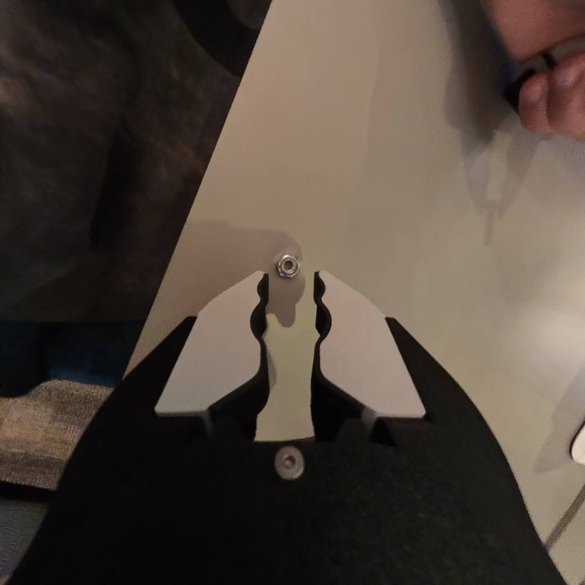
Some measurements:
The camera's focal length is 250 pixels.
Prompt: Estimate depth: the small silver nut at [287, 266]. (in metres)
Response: about 0.162 m

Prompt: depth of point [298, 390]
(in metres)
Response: about 0.187 m

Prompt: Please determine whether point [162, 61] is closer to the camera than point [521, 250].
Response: yes

